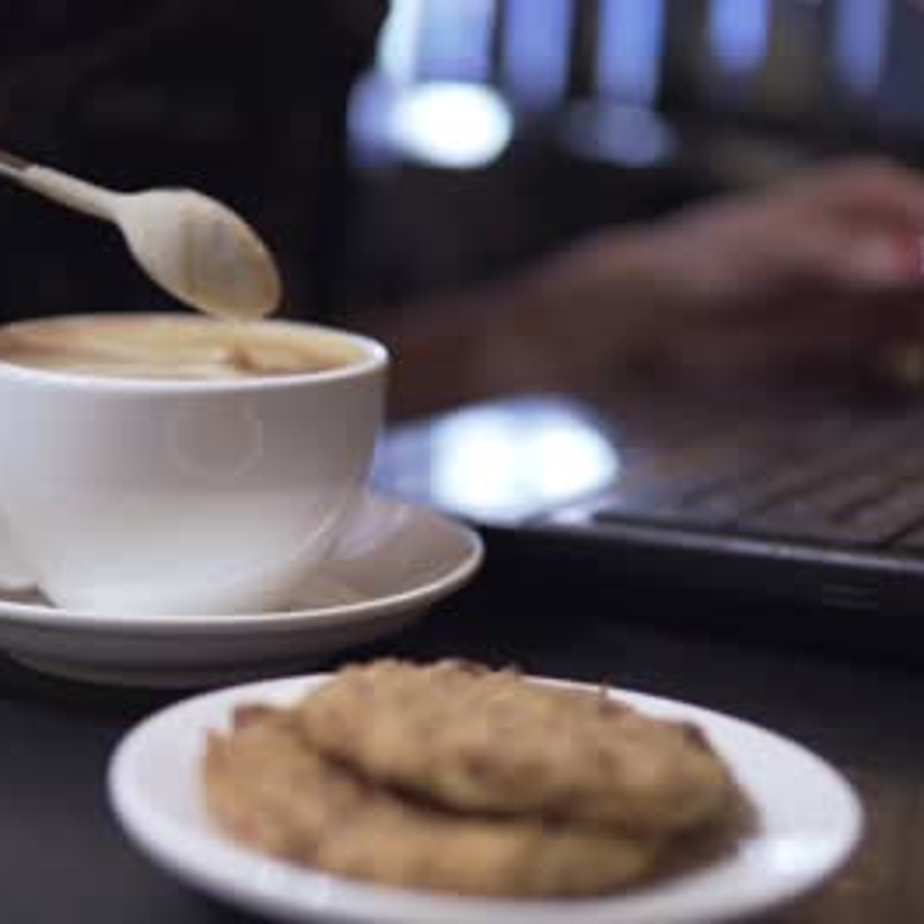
(1) Estimate the actual length of the oatmeal cookie at pixel x=397, y=824. Roughly is fine.
Solution: approx. 0.08 metres
(2) I'd like the distance from the camera to the white ceramic cup. Roughly is fine.
Solution: approx. 0.70 metres
(3) Of the oatmeal cookie at pixel x=397, y=824 and the metal spoon, which one is farther from the camera?
Solution: the metal spoon
(4) How far apart are the oatmeal cookie at pixel x=397, y=824 and the white ceramic cup at pixel x=131, y=477 in real space, point to point? Roughly is fine.
Solution: approx. 0.17 metres
(5) Depth to the white saucer at pixel x=201, y=645, please. Roughly is fine.
Solution: approx. 0.69 metres
